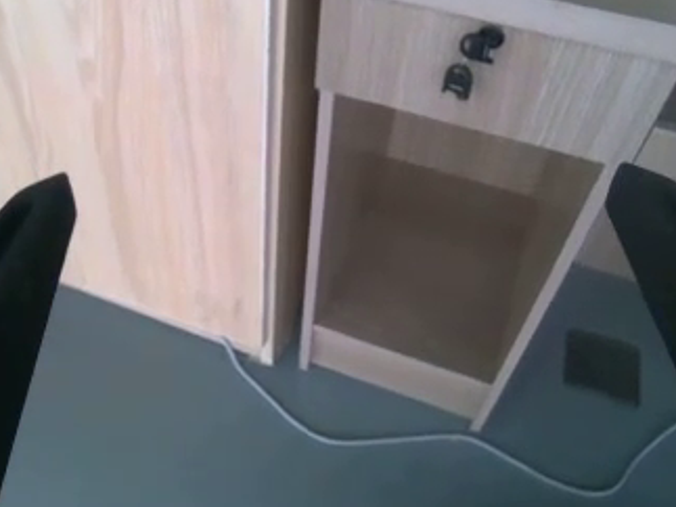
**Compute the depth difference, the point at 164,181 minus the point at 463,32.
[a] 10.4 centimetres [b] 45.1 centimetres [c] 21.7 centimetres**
[c]

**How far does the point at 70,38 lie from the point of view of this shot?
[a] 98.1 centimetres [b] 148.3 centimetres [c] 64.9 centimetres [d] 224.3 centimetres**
[c]

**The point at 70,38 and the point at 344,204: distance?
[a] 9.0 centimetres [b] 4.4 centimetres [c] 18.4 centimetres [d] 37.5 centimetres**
[d]

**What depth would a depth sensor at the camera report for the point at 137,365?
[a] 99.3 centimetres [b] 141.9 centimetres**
[a]

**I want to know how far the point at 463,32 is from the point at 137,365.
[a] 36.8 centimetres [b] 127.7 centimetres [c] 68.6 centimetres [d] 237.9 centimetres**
[c]

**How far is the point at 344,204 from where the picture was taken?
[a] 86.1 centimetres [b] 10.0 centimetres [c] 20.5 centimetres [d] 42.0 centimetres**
[a]

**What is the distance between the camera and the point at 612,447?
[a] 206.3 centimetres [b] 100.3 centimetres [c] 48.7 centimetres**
[b]

